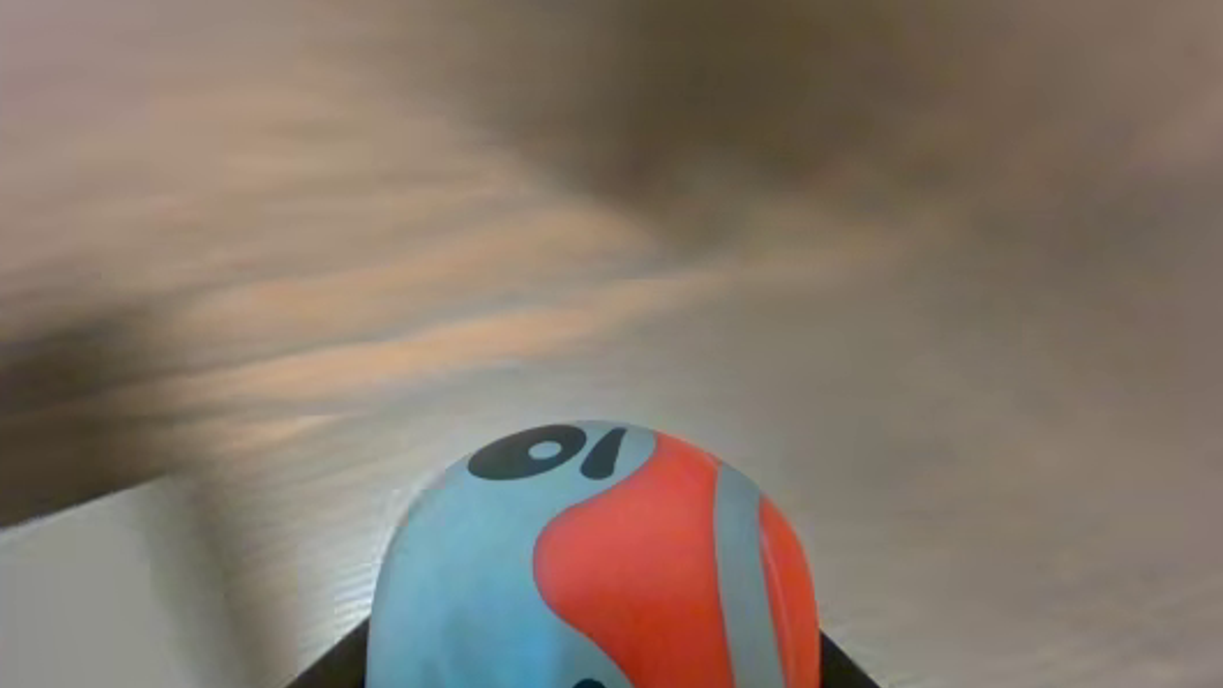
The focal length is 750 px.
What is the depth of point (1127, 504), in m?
0.230
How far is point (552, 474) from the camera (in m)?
0.078
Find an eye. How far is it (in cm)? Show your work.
Pixel: (524, 455)
Edge pixels: (469, 470), (587, 437)
Span in the image = √((587 - 469)² + (470 - 437)²) = 123 px
Physical span ≈ 1.4 cm
Distance = focal length · physical span / span in the image = 750 · 1.4 / 123 = 8.5 cm
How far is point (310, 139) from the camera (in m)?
0.233
